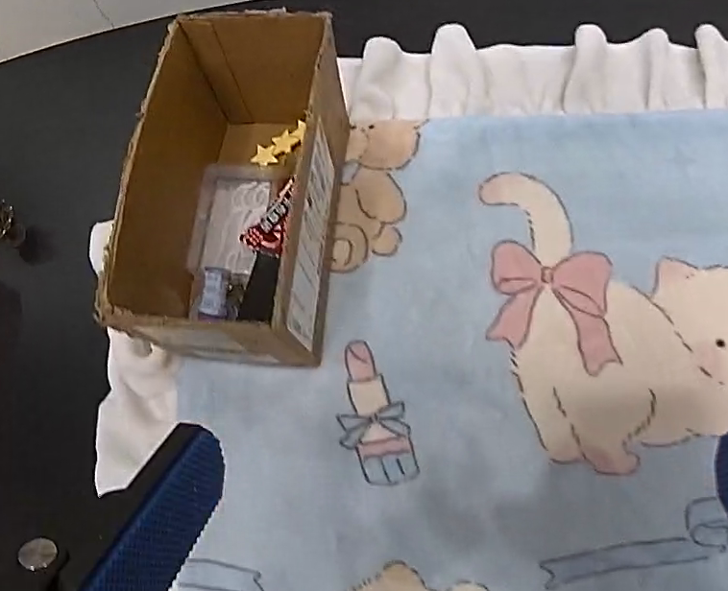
What distance is the spot at (327, 286) from the camera at?
(A) 0.241 m
(B) 0.139 m
(C) 0.416 m
C
From the camera, how far is the spot at (228, 441)?
(A) 0.391 m
(B) 0.569 m
A
From where this photo was taken, how far away is the spot at (390, 229)?
(A) 0.680 m
(B) 0.260 m
(C) 0.421 m
(D) 1.100 m
C
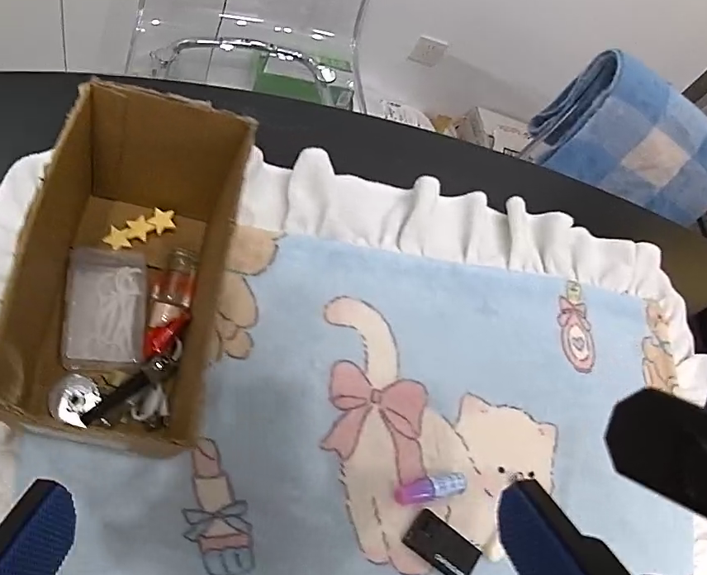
What distance is the spot at (141, 415) from the camera at?
(A) 0.622 m
(B) 0.304 m
B
From the camera, how far is the spot at (97, 45)?
(A) 1.152 m
(B) 0.544 m
(C) 2.438 m
A
From where this photo was taken, how far away is the spot at (360, 60)?
(A) 1.341 m
(B) 0.640 m
(C) 5.892 m
(D) 2.811 m
A
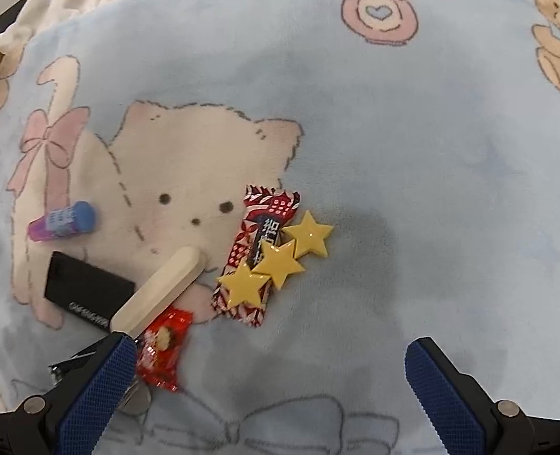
What distance is the spot at (200, 413) from the camera at?
(A) 0.146 m
(B) 0.661 m
(C) 0.068 m
(D) 0.311 m
A
From the camera, how far is the spot at (241, 270)?
(A) 0.262 m
(B) 0.139 m
(C) 0.073 m
B
From where this photo was taken, how far away is the spot at (396, 288)?
(A) 0.144 m
(B) 0.092 m
A
